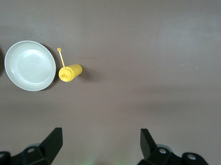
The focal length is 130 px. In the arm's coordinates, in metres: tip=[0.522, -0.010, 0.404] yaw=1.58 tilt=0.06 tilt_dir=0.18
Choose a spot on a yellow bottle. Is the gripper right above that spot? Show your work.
Yellow bottle: pixel (70, 73)
Spot straight below the gripper: (106, 80)
Gap right in the image ≈ -0.110 m
Gap up in the image ≈ 0.046 m
Image right, in the arm's axes = (cos(yaw), sin(yaw)) = (cos(1.58), sin(1.58)) = (-0.009, 1.000)
Image up, in the arm's axes = (-sin(yaw), cos(yaw)) = (-1.000, -0.009)
Move = gap right × image right + gap up × image up = -0.110 × (-0.009, 1.000) + 0.046 × (-1.000, -0.009) = (-0.045, -0.110) m
Target = tip + move = (0.522, -0.010) + (-0.045, -0.110) = (0.477, -0.120) m
Distance to move = √((-0.045)² + (-0.110)²) = 0.119 m
Lined up (within 0.02 m)? 0.119 ≥ 0.02, so no
